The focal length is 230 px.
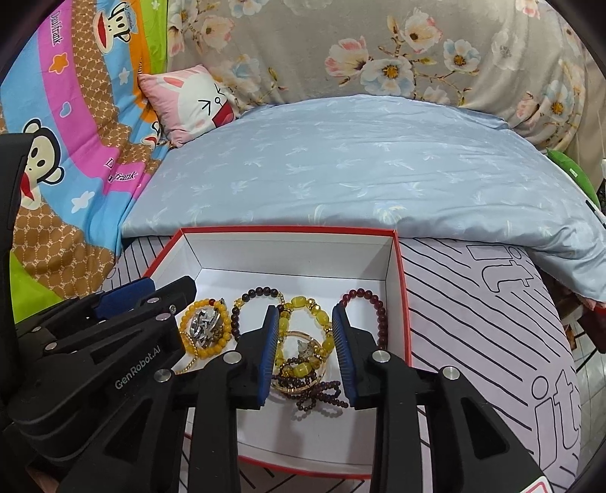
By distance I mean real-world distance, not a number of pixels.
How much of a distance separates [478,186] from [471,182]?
15mm

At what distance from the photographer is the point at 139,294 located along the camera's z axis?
140mm

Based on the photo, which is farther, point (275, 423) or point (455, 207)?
point (455, 207)

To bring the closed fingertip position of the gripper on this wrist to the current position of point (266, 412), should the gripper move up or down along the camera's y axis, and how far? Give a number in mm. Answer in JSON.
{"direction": "down", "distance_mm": 85}

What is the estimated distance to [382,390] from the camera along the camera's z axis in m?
0.063

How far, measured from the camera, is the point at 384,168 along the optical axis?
0.348 meters

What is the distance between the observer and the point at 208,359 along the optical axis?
189mm

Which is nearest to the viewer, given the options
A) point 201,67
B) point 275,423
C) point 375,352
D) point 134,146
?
point 375,352

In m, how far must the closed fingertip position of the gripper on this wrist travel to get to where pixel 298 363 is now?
0.064

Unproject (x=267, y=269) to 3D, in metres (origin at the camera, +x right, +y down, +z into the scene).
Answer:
(-0.040, 0.015, 0.255)

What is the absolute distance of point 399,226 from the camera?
0.256m

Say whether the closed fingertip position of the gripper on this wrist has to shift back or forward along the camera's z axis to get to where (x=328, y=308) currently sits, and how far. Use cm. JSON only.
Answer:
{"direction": "forward", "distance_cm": 8.8}

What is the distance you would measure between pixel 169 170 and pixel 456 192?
2.001 ft

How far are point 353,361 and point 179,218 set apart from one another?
1.074 ft

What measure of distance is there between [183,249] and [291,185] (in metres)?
0.176

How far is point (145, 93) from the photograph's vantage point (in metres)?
0.546

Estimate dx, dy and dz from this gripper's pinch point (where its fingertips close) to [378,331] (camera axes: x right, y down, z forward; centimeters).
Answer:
(6.4, 3.0, 6.3)

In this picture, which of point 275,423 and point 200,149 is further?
point 200,149

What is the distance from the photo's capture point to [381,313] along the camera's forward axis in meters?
0.200

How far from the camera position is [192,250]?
26.0cm

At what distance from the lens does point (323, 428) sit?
0.454 ft

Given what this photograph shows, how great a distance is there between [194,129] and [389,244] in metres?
0.810

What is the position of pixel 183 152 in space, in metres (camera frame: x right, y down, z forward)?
(-0.364, -0.309, 0.591)

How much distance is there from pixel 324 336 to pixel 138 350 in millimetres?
159

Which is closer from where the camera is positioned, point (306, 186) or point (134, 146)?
point (306, 186)

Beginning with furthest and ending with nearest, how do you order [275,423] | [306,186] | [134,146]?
[134,146], [306,186], [275,423]

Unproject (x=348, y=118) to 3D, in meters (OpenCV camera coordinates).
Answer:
(0.133, -0.411, 0.613)
